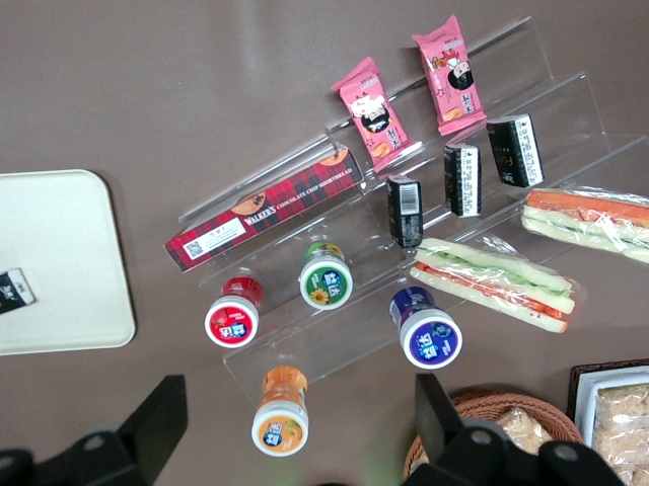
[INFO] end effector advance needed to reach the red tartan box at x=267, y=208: 29.5cm
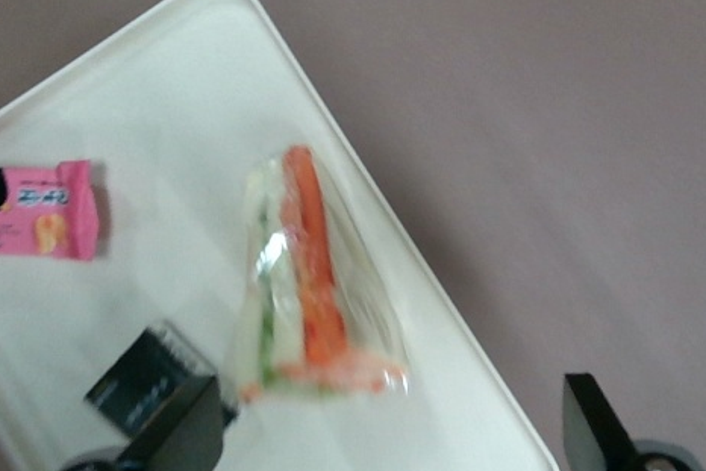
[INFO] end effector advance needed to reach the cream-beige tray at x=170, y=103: 21.1cm
